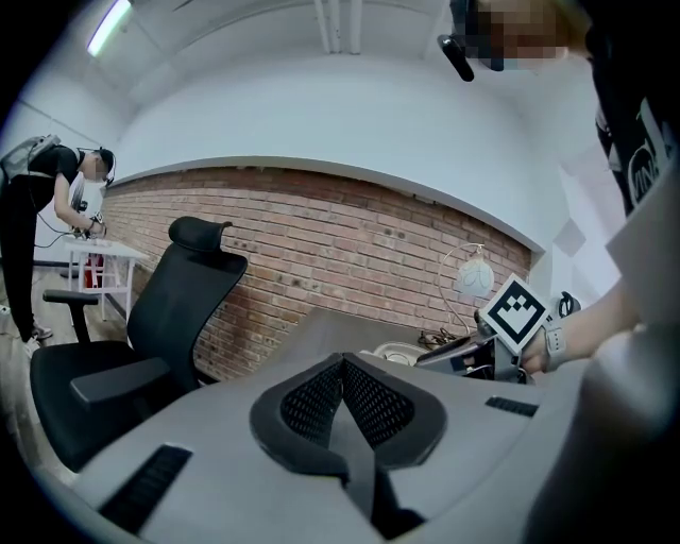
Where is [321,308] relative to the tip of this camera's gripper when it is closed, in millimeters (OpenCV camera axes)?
(-99, 129, 660)

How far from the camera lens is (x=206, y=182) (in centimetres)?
84.1

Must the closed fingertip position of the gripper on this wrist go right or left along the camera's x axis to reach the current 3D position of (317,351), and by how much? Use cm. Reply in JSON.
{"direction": "left", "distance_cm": 6.2}

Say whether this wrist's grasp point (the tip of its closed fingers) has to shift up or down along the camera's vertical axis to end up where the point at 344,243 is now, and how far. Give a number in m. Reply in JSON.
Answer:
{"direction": "up", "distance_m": 0.194}

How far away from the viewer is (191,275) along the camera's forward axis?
0.558m

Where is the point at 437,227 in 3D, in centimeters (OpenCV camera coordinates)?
(53.9, -24.2, 79.3)

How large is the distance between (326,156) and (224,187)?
0.698 m

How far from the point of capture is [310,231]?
0.809 metres

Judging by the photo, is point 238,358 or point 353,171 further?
point 238,358

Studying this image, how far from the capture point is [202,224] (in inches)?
22.35

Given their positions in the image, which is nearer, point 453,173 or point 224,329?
point 453,173

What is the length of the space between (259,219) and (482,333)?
3.250 feet

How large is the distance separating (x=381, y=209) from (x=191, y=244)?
933 millimetres

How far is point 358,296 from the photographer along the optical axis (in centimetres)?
79.1

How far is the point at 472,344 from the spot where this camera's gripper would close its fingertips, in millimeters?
173

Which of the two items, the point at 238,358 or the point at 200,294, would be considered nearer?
the point at 200,294

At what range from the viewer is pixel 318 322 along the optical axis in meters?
0.552

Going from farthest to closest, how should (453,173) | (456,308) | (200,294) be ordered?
(456,308) → (453,173) → (200,294)

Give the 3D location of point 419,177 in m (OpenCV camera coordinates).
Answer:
(0.382, -0.453, 0.664)

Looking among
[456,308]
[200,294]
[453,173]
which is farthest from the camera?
[456,308]

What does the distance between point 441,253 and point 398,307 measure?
1.250 feet

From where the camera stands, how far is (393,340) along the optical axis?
0.521 meters

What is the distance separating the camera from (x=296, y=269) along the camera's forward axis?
2.635ft

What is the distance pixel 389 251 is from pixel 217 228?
0.795 meters

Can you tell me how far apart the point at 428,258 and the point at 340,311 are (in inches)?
21.40

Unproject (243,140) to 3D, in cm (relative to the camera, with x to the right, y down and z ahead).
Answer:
(-56.2, -76.7, 69.7)

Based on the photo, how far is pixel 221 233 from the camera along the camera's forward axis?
552 mm
